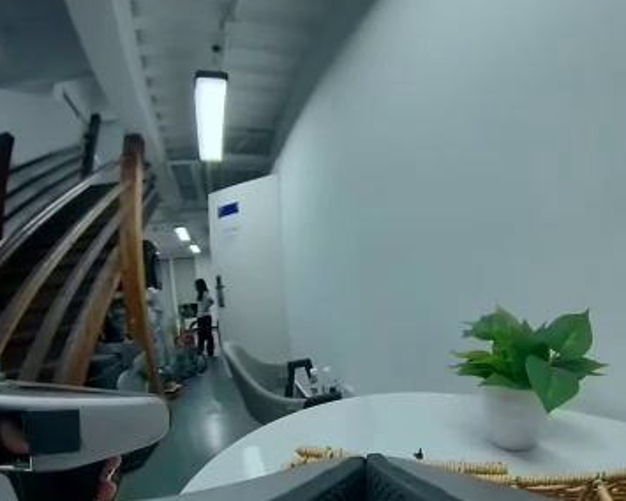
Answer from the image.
camera-to-point at column 381, row 152 distance: 3.2 ft
camera-to-point at column 283, row 304 distance: 8.4 ft
camera-to-point at column 193, row 214 distance: 13.0 ft
camera-to-point at column 184, row 459 distance: 4.5 ft
camera-to-point at column 184, row 274 distance: 12.4 ft
camera-to-point at column 168, row 235 distance: 12.6 ft
the point at column 178, row 154 depth: 10.5 ft
